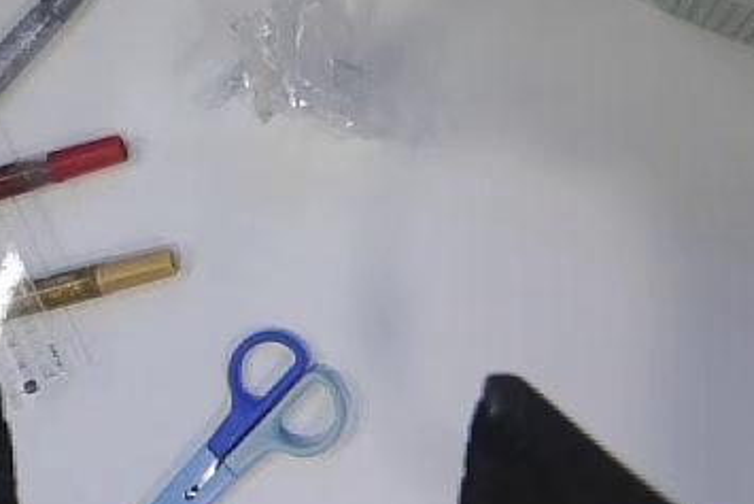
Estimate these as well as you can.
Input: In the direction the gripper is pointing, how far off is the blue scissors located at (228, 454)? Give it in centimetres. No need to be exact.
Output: 24 cm
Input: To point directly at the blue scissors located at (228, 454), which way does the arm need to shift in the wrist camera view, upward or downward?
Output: down
